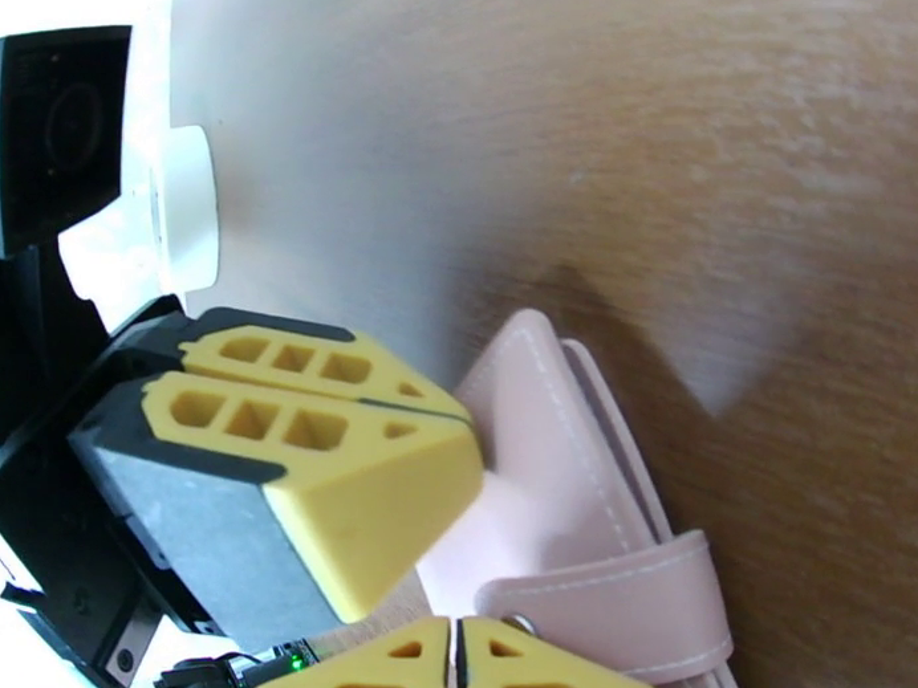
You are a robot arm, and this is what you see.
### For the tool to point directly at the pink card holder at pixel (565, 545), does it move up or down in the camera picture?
Up.

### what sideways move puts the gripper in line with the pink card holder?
Right 1.3 centimeters.

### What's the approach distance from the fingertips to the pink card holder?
Around 0.6 centimeters.

